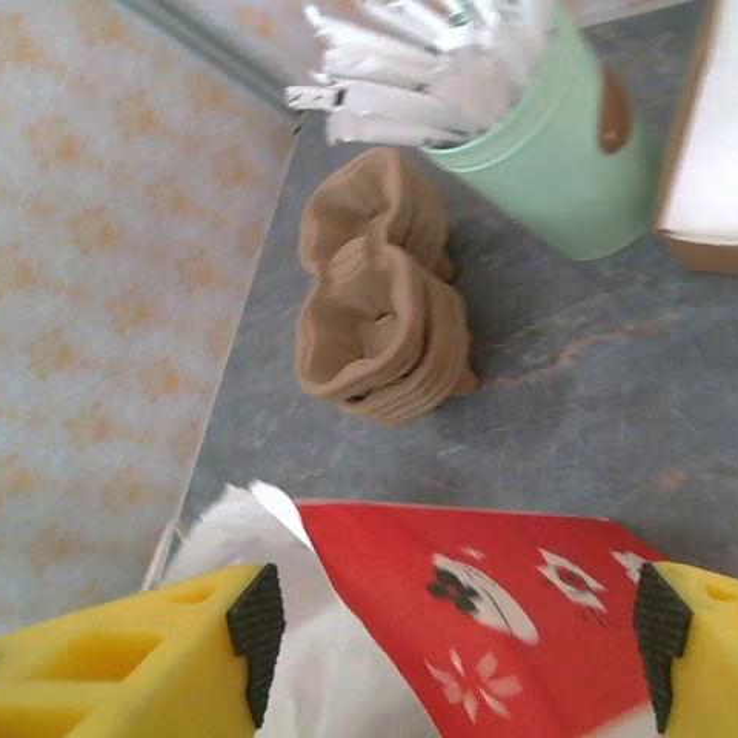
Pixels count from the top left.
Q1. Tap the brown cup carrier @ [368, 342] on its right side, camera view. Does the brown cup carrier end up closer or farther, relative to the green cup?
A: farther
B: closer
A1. A: farther

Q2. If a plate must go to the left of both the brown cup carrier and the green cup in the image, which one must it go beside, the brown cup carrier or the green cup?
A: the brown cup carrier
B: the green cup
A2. A: the brown cup carrier

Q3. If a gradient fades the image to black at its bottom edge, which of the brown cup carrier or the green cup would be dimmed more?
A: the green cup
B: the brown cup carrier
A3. B: the brown cup carrier

